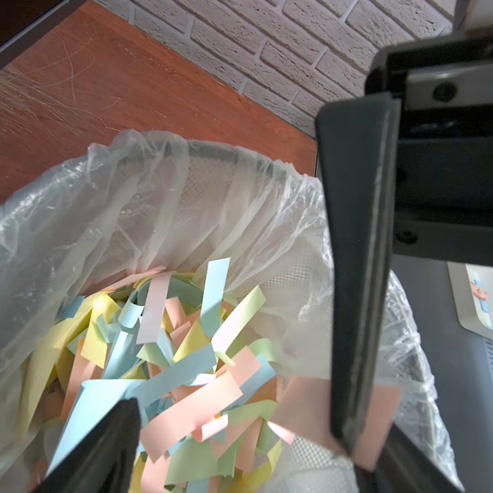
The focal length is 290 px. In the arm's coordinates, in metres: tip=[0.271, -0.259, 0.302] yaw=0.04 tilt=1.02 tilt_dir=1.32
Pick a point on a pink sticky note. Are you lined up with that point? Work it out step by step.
Pink sticky note: at (193, 411)
Spot straight below the gripper: (171, 402)
Offset right in the image ≈ 0.014 m
Offset up in the image ≈ -0.006 m
Image right, in the arm's axes = (cos(yaw), sin(yaw)) = (cos(0.04), sin(0.04)) = (0.999, 0.040)
Image up, in the arm's axes = (-sin(yaw), cos(yaw)) = (-0.040, 0.999)
Move = offset right × image right + offset up × image up = 0.014 × (0.999, 0.040) + (-0.006) × (-0.040, 0.999) = (0.014, -0.005) m
Goal = tip + move = (0.271, -0.259) + (0.014, -0.005) = (0.285, -0.264) m
Distance to move = √(0.014² + (-0.005)²) = 0.015 m
Lined up (within 0.02 m)? 0.015 < 0.02, so yes
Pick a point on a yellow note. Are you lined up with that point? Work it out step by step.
Yellow note: at (193, 339)
Spot straight below the gripper: (171, 402)
Offset right in the image ≈ 0.017 m
Offset up in the image ≈ 0.041 m
Image right, in the arm's axes = (cos(yaw), sin(yaw)) = (cos(0.04), sin(0.04)) = (0.999, 0.040)
Image up, in the arm's axes = (-sin(yaw), cos(yaw)) = (-0.040, 0.999)
Move = offset right × image right + offset up × image up = 0.017 × (0.999, 0.040) + 0.041 × (-0.040, 0.999) = (0.015, 0.042) m
Goal = tip + move = (0.271, -0.259) + (0.015, 0.042) = (0.286, -0.217) m
Distance to move = √(0.015² + 0.042²) = 0.045 m
Lined up (within 0.02 m)? 0.045 ≥ 0.02, so no
